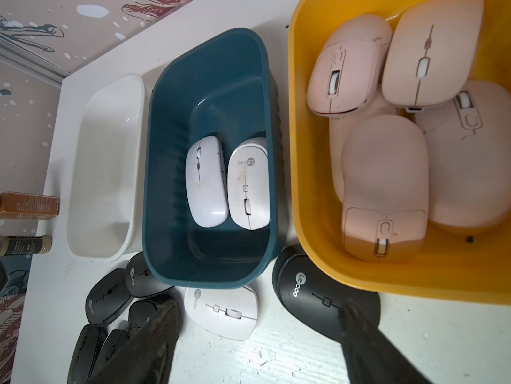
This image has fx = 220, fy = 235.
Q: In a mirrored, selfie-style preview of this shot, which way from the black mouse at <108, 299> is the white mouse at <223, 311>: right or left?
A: left
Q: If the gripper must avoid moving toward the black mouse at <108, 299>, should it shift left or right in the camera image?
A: right
